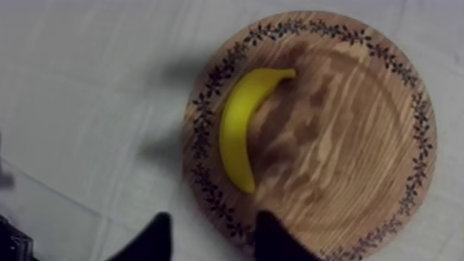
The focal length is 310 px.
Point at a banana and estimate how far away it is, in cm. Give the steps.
Pixel: (238, 129)
Edge pixels: (229, 177), (268, 67)
Size in pixels = √((268 - 229)² + (177 - 67)²) = 117 px
Real size ≈ 13.0 cm
Distance = focal length × real size / size in pixels = 310 × 13.0 / 117 = 34.4 cm
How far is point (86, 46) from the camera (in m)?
0.398
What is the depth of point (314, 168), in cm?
35.5
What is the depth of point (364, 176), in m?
0.345
